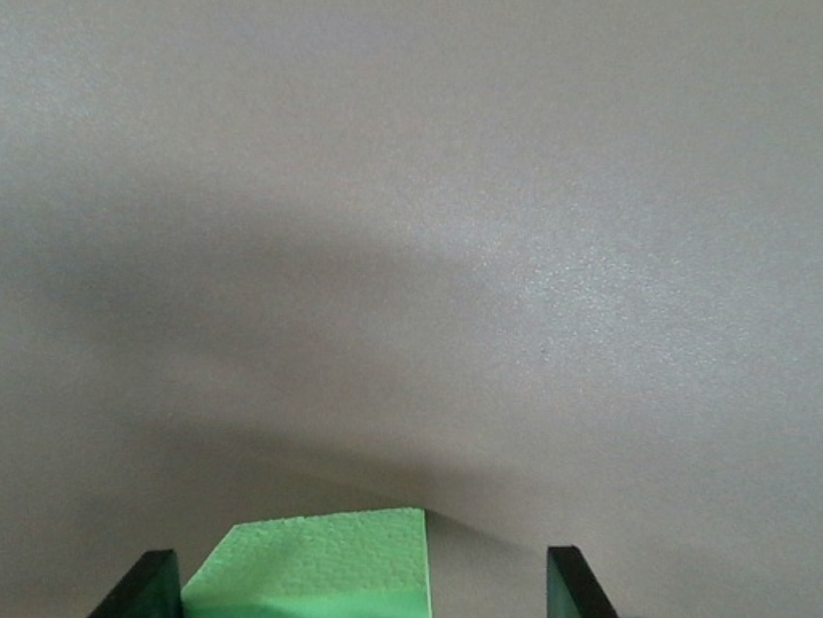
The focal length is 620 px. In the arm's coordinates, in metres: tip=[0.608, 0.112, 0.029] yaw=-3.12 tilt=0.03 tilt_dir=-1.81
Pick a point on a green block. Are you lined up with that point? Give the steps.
Green block: at (309, 617)
Spot straight below the gripper: (366, 557)
Offset right in the picture ≈ -0.012 m
Offset up in the picture ≈ -0.001 m
Picture right, in the arm's axes = (cos(yaw), sin(yaw)) = (cos(-3.12), sin(-3.12)) = (-1.000, -0.022)
Picture up, in the arm's axes = (-sin(yaw), cos(yaw)) = (0.022, -1.000)
Move = offset right × picture right + offset up × picture up = -0.012 × (-1.000, -0.022) + (-0.001) × (0.022, -1.000) = (0.012, 0.001) m
New position = tip + move = (0.608, 0.112) + (0.012, 0.001) = (0.620, 0.113) m
Distance to move = √(0.012² + 0.001²) = 0.012 m
Lined up (within 0.02 m)? 0.012 < 0.02, so yes
